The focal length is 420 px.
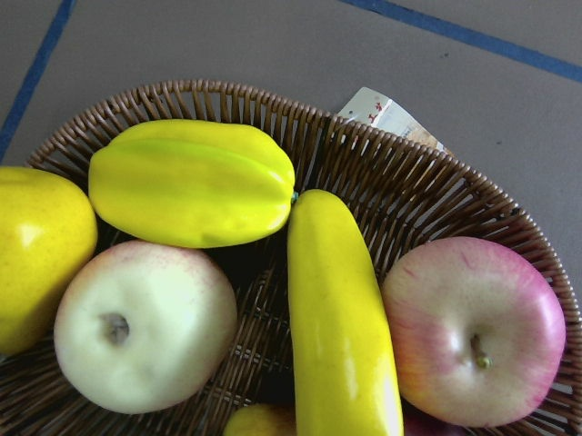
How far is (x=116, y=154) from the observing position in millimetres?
196

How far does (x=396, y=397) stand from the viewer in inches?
6.13

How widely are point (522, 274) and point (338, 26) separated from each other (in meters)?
0.189

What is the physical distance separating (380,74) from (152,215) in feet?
0.551

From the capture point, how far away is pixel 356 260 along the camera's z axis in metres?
0.184

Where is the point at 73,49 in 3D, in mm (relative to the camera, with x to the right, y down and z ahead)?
(-144, -110, 277)

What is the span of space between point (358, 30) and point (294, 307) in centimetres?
18.8

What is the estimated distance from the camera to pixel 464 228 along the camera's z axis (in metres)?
0.230

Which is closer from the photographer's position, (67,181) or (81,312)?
(81,312)

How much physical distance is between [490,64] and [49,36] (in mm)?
288

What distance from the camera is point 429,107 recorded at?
26.4 cm

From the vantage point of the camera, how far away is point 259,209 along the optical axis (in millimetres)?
196

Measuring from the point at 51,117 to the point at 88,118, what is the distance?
0.225ft

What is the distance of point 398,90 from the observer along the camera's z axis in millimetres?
266

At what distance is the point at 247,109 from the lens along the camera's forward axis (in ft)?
0.740

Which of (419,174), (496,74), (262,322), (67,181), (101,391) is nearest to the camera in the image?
(101,391)

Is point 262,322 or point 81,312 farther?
point 262,322

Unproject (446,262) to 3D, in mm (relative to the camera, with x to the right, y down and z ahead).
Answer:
(65, 19, 176)

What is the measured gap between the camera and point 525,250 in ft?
0.695

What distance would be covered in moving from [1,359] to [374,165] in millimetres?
218

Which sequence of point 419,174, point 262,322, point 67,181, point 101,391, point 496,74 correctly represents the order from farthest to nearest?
point 496,74
point 262,322
point 419,174
point 67,181
point 101,391

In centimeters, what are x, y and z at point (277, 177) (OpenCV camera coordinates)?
(-0.7, -1.8, 19.7)
